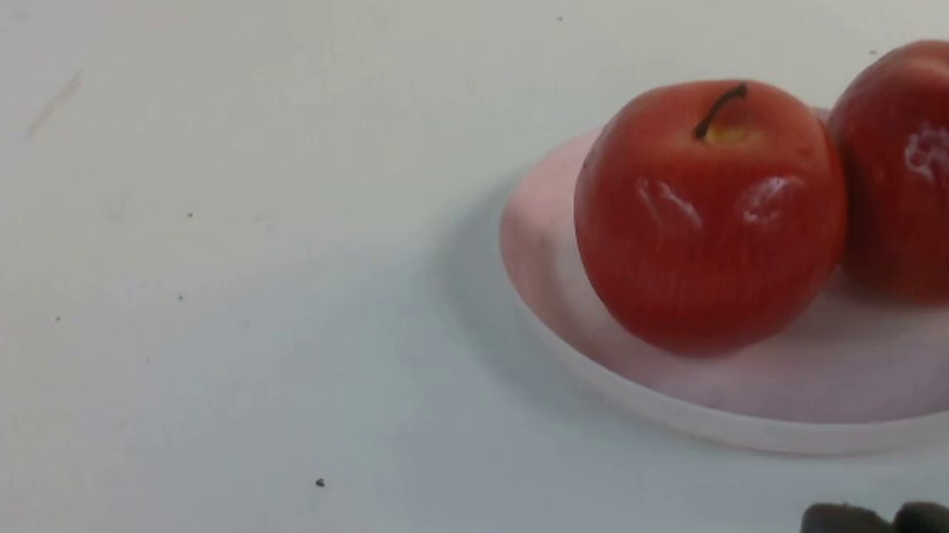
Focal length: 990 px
In this image, is one of the apples narrower than 20 centimetres?
Yes
What's the camera's distance to the pink plate? Measure in cm. Use a full sentence.
The distance from the camera to the pink plate is 29.5 centimetres.
Tell me the distance from the viewpoint to the apples. Measure in cm. Use a full sentence.
From where the picture was taken, the apples are about 26.4 centimetres away.
